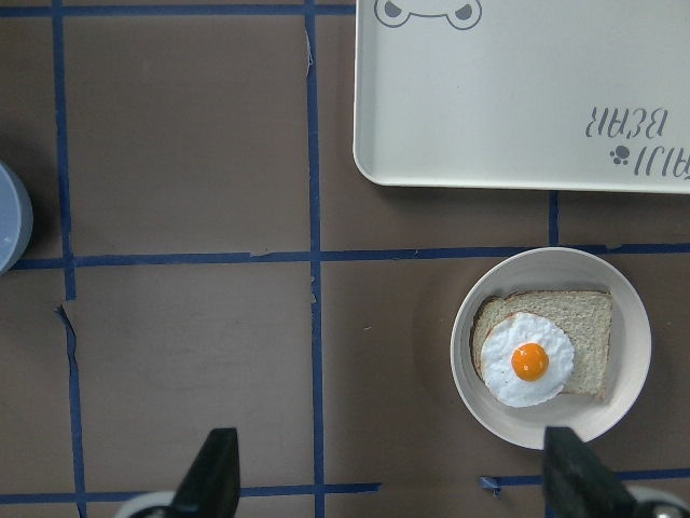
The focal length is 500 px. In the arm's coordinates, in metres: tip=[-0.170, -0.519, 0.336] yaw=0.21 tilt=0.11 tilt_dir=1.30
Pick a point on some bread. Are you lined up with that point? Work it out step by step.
Bread: pixel (580, 313)
Spot straight below the gripper: (346, 312)
Gap right in the image ≈ 0.230 m
Gap up in the image ≈ -0.005 m
Image right, in the arm's axes = (cos(yaw), sin(yaw)) = (cos(0.21), sin(0.21)) = (0.978, 0.208)
Image up, in the arm's axes = (-sin(yaw), cos(yaw)) = (-0.208, 0.978)
Move = gap right × image right + gap up × image up = 0.230 × (0.978, 0.208) + (-0.005) × (-0.208, 0.978) = (0.226, 0.043) m
Target = tip + move = (-0.170, -0.519) + (0.226, 0.043) = (0.056, -0.476) m
Length of the move = √(0.226² + 0.043²) = 0.230 m
Lined up (within 0.02 m)? 0.230 ≥ 0.02, so no
